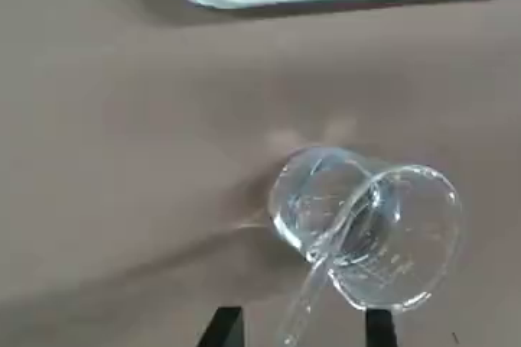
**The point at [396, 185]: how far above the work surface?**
32 millimetres

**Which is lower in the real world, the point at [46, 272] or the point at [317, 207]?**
The point at [46, 272]

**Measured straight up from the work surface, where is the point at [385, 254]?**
39 millimetres

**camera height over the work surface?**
240 millimetres

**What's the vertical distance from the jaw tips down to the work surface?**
107 millimetres

